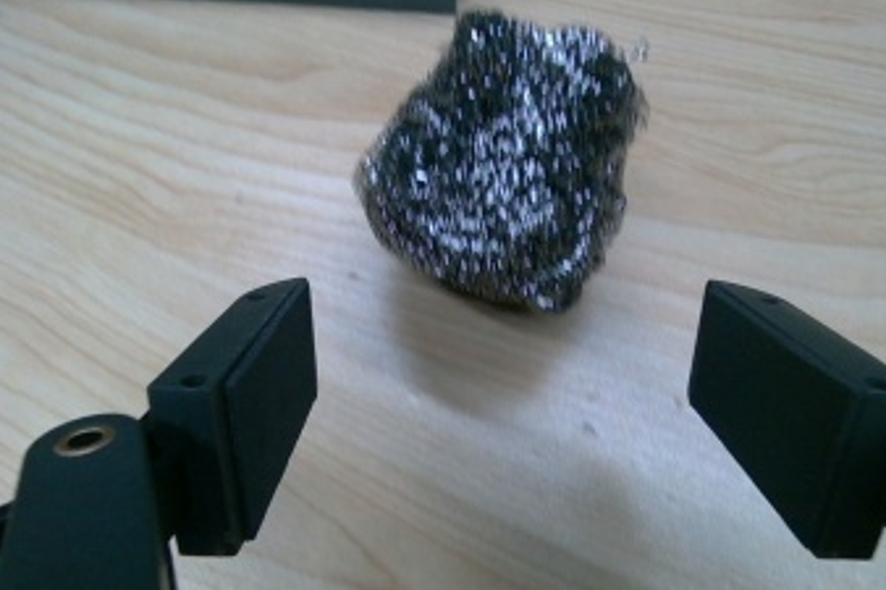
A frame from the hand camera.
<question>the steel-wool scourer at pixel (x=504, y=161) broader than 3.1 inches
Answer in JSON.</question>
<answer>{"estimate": false}</answer>
